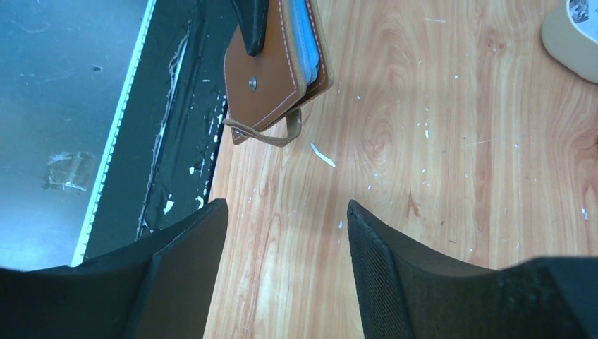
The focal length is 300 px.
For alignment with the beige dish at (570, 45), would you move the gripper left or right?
Right

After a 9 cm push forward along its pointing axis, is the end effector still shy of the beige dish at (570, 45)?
Yes

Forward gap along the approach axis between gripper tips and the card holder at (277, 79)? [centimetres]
About 4.0 cm

